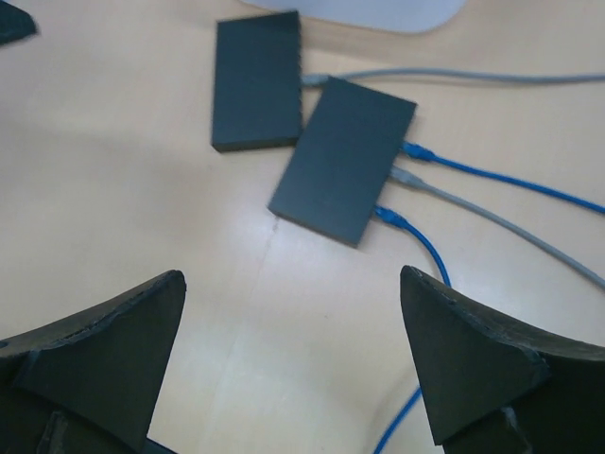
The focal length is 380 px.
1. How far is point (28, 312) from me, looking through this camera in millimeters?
422 millimetres
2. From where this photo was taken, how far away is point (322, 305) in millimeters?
373 millimetres
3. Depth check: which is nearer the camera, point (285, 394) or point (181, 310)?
point (181, 310)
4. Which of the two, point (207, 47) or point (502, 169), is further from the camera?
point (207, 47)
